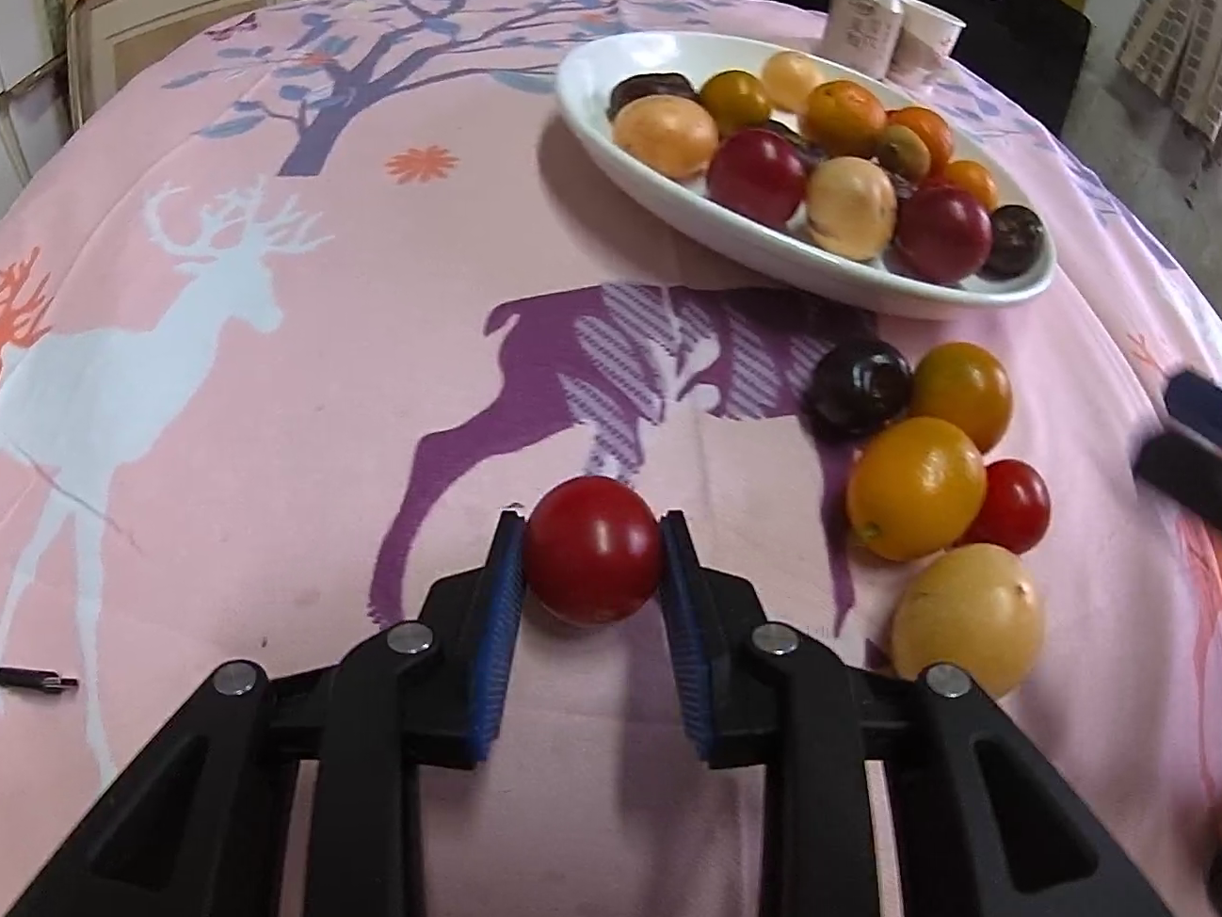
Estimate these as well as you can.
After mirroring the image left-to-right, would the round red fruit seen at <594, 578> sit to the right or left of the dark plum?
Right.

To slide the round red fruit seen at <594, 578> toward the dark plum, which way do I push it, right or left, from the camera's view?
Right.

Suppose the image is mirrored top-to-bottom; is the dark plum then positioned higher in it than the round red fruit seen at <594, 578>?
No.

